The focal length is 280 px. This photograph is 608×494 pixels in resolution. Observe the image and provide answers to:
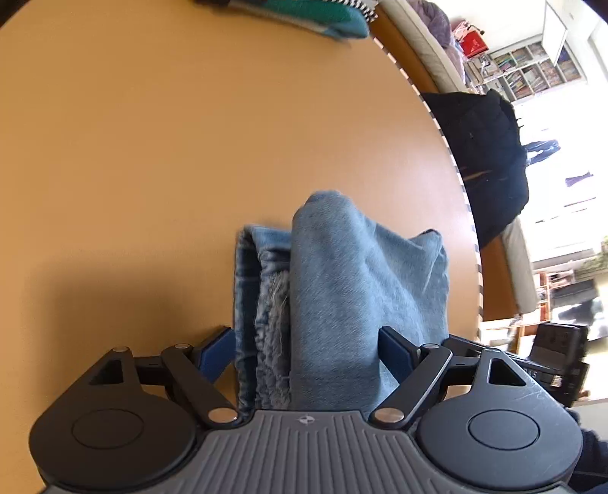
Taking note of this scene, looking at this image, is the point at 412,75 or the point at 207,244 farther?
the point at 412,75

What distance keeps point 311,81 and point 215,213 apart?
0.219 m

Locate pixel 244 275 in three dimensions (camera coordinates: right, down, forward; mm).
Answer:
(-42, 8, 181)

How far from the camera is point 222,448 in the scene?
1.96 inches

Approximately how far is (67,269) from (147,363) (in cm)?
8.6

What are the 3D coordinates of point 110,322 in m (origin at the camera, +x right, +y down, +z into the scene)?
(-0.108, 0.032, 0.125)

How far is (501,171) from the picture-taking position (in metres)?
1.022

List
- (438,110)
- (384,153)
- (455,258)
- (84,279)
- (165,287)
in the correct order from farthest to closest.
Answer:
(438,110)
(455,258)
(384,153)
(165,287)
(84,279)

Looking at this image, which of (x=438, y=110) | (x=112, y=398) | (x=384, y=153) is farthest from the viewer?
(x=438, y=110)

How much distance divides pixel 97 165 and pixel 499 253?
1.561 meters

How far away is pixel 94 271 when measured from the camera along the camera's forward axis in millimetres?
123

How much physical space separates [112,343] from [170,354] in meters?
0.069

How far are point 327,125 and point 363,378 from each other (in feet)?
0.848

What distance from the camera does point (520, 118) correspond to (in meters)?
2.820

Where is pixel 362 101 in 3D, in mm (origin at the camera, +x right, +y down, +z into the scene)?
(77, -230, 350)

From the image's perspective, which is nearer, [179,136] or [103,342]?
[103,342]

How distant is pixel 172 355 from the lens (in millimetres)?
88

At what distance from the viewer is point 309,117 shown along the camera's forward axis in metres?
0.266

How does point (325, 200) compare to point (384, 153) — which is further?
point (384, 153)

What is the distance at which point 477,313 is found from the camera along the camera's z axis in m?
0.478

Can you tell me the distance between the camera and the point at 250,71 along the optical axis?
0.744 feet

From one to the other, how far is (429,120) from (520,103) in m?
3.976

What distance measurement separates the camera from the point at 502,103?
898 mm
